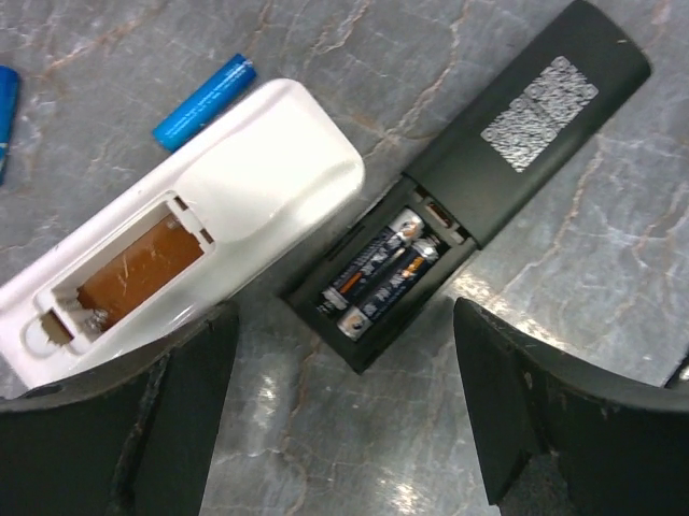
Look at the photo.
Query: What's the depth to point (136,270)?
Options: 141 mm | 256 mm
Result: 141 mm
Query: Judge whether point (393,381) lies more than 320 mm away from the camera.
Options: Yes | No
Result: No
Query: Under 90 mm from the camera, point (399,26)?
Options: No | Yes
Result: No
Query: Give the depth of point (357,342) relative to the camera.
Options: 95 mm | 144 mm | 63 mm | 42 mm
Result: 144 mm
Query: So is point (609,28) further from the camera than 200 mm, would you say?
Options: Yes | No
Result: No
